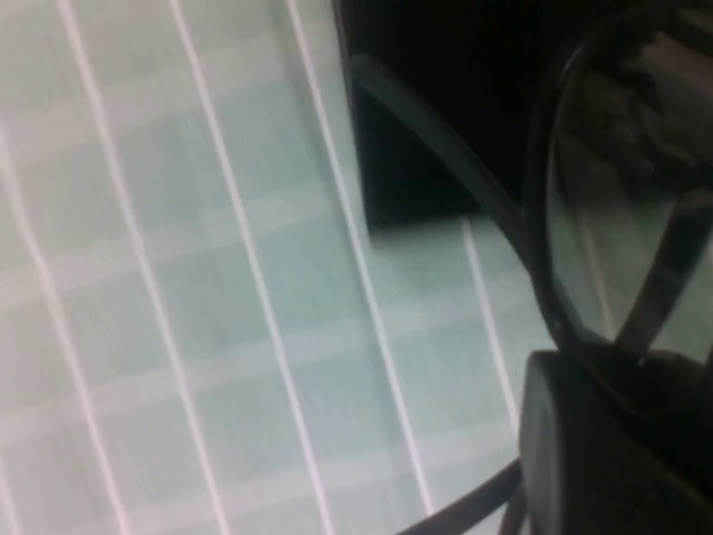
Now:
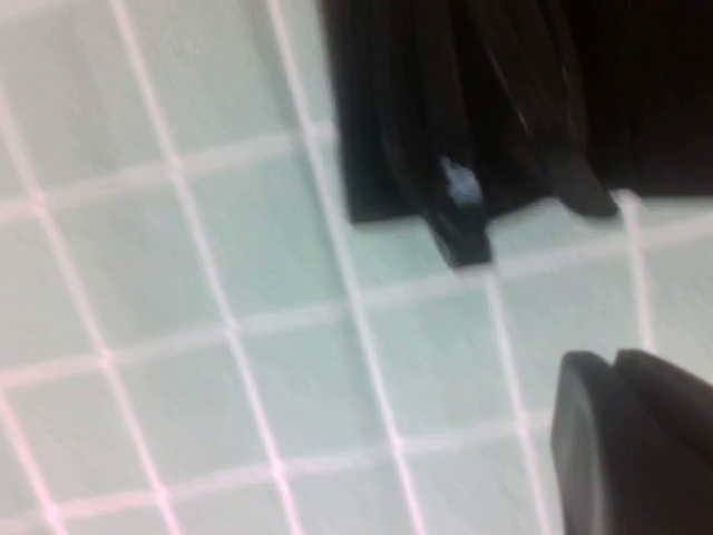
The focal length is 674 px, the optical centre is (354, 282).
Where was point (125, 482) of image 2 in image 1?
[188, 493]
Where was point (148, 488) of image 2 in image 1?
[207, 499]
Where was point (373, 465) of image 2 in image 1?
[395, 473]
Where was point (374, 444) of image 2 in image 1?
[395, 454]
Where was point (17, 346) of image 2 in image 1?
[111, 374]
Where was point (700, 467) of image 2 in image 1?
on the gripper
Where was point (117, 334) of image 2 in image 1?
[190, 363]
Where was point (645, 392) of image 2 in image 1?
on the gripper
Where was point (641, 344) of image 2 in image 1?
hidden
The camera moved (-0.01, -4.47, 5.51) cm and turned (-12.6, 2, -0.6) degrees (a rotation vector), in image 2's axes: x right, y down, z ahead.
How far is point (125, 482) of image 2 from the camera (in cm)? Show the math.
In image 1: (188, 493)
Lens distortion: small
Without the rotation = (188, 493) rotated by (12.6, -2, 0.6) degrees = (169, 338)
Parallax in y = 338 - 482 = -144 px
Pixels from centre = 338 - 282 = 56 px
Depth = (focal length · move down - pixels from centre · move ahead) / parallax = (674 · (-4.47) - 56 · 5.51) / (-144) = (-3012.78 - 308.56) / (-144) = -3321.34 / (-144) = 23.1 cm
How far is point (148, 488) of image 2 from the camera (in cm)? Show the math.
In image 1: (207, 499)
Lens distortion: small
Without the rotation = (207, 499) rotated by (12.6, -2, 0.6) degrees = (188, 343)
Parallax in y = 343 - 488 = -145 px
Pixels from centre = 343 - 282 = 61 px
Depth = (focal length · move down - pixels from centre · move ahead) / parallax = (674 · (-4.47) - 61 · 5.51) / (-145) = (-3012.78 - 336.11) / (-145) = -3348.89 / (-145) = 23.1 cm
